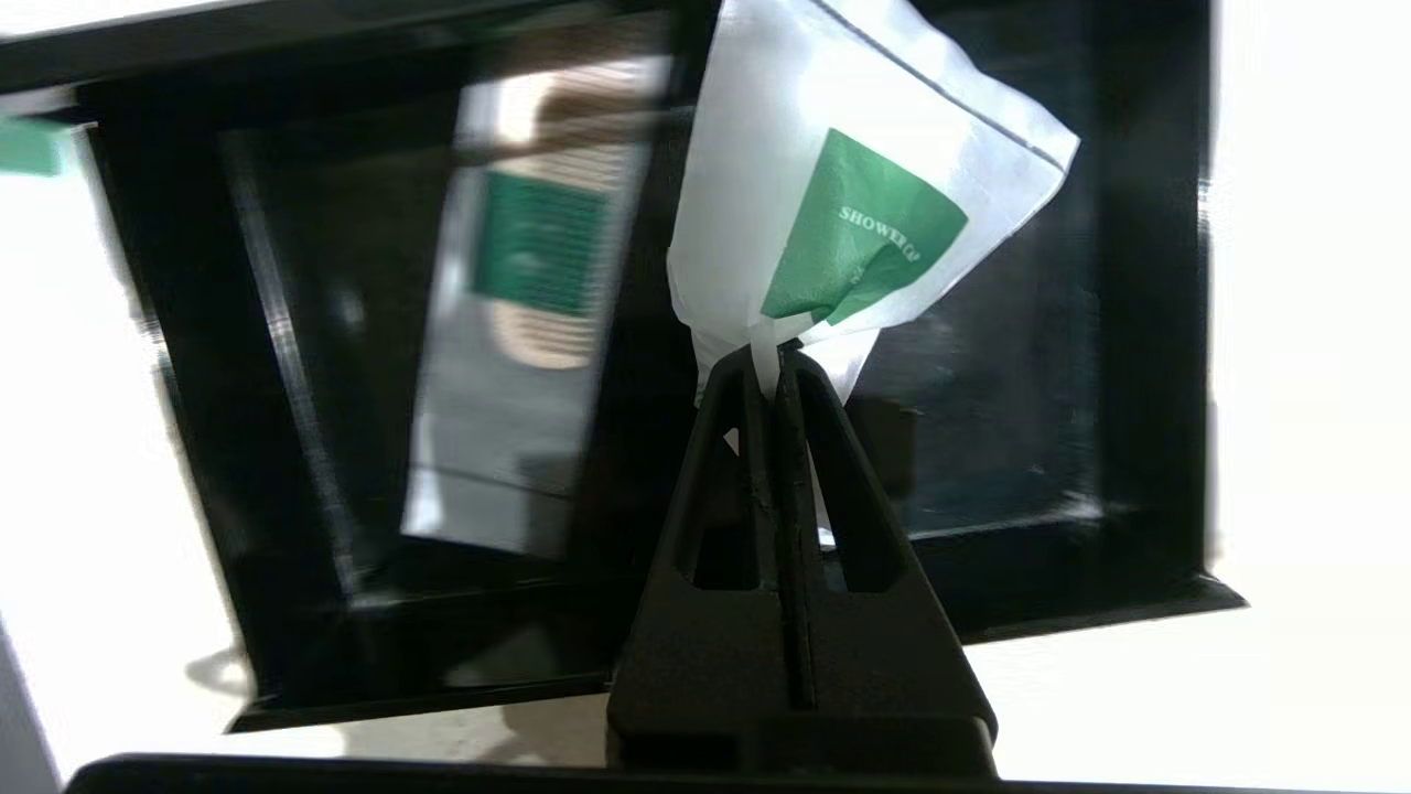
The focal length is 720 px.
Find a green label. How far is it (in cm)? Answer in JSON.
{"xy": [879, 224], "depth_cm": 10.7}
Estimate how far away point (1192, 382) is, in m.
0.14
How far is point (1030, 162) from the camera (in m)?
0.12
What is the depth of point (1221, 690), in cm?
20.2
